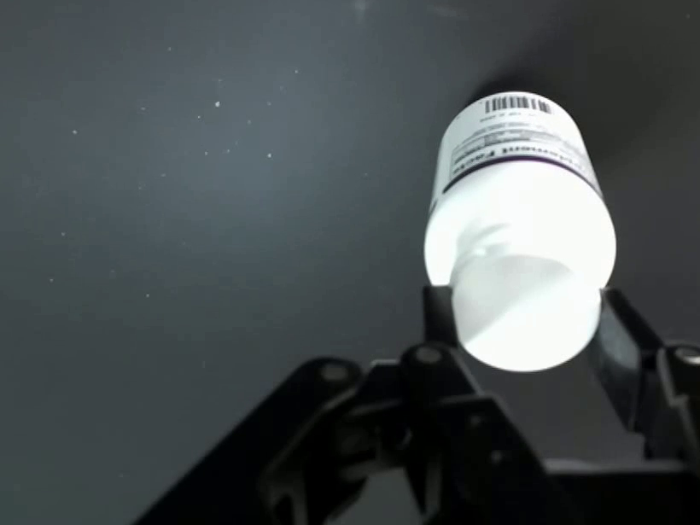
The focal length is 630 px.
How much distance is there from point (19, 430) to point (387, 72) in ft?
1.082

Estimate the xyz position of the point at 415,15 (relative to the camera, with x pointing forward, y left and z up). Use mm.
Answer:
(238, -25, 95)

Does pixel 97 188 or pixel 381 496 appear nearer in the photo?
pixel 97 188

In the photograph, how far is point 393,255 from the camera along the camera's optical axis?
0.298 m

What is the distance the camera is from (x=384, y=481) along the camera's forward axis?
15.16 inches

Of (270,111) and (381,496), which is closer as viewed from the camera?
(270,111)

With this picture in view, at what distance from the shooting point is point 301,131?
0.897 feet

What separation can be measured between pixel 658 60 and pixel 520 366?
14.1cm

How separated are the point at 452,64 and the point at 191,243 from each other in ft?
0.505

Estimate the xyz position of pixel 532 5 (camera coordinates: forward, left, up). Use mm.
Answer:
(227, -68, 96)

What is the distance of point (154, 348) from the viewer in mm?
358

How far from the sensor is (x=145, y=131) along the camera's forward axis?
0.288 metres

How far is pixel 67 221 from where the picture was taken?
321mm

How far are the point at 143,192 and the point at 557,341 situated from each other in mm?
216

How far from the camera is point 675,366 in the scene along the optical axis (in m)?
0.117

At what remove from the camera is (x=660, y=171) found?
9.79 inches

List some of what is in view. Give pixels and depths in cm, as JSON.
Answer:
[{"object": "bottle", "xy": [518, 218], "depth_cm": 15.9}]

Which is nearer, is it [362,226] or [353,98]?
[353,98]
